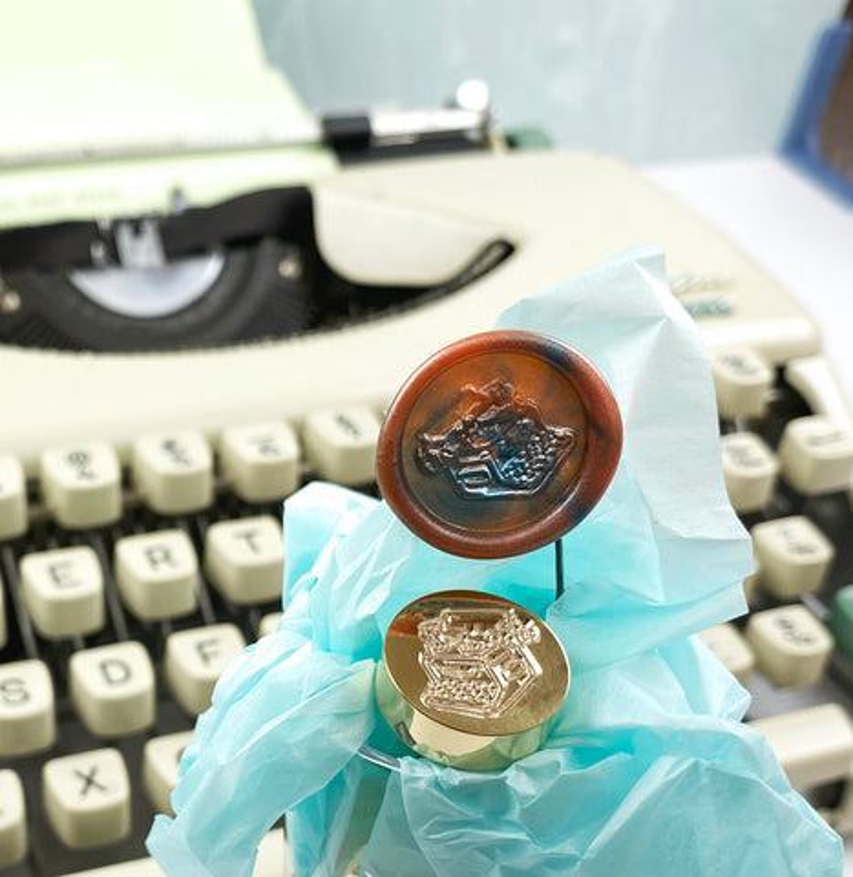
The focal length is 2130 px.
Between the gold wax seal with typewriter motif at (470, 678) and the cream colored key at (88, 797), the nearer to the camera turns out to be the gold wax seal with typewriter motif.
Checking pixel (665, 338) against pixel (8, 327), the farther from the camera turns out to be pixel (8, 327).
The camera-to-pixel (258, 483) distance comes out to 410 mm.
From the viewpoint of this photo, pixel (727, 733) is 251 mm away.
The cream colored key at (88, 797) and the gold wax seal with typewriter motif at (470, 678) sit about 144 mm from each other.
